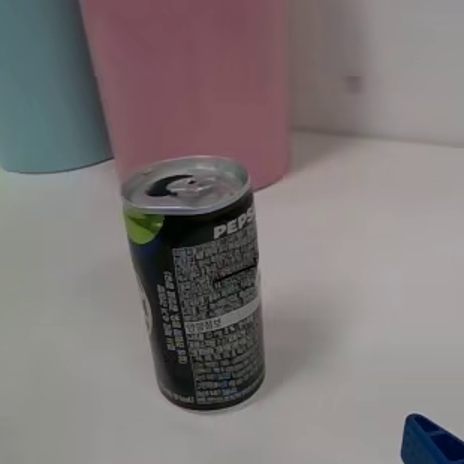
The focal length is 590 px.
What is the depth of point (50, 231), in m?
0.444
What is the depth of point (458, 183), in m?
0.427
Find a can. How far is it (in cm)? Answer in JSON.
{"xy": [193, 243], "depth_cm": 22.0}
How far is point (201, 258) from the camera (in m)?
0.224
